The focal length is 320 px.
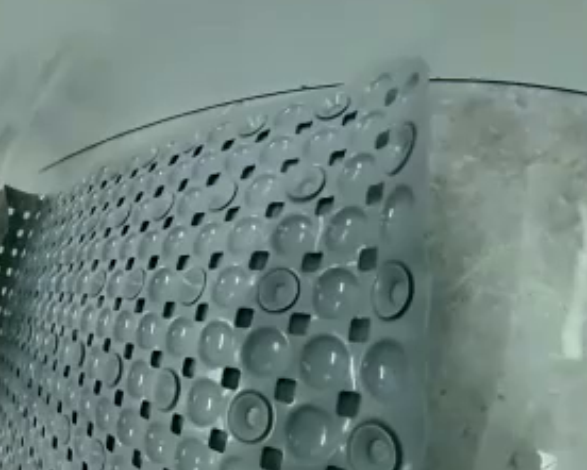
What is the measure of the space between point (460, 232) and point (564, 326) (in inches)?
2.08

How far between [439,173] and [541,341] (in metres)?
0.083

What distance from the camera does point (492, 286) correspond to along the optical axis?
0.326 ft

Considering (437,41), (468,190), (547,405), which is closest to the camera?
(547,405)

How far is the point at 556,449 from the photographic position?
0.200 feet

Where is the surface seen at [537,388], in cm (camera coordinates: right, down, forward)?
(7.6, 4.5, 7.4)

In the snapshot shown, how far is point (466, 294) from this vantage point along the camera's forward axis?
103mm

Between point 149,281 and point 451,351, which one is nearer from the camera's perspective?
point 451,351

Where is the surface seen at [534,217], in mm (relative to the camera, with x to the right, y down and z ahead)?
(89, -12, 103)

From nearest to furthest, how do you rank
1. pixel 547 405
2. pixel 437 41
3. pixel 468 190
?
1. pixel 547 405
2. pixel 468 190
3. pixel 437 41

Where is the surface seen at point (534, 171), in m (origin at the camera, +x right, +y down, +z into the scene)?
(0.095, -0.033, 0.113)

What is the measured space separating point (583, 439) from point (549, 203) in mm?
89

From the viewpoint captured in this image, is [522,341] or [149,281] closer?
[522,341]

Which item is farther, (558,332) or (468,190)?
(468,190)

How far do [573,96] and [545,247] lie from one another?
89 mm

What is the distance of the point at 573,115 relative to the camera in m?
0.116

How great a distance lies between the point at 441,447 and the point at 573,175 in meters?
0.120

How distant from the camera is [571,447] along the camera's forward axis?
5.9 cm

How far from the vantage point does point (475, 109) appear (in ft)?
0.472

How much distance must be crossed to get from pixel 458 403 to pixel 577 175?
0.343 feet

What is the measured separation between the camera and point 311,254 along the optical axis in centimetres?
12.9

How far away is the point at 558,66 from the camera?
0.122 m

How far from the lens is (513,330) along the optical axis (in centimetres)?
8.8
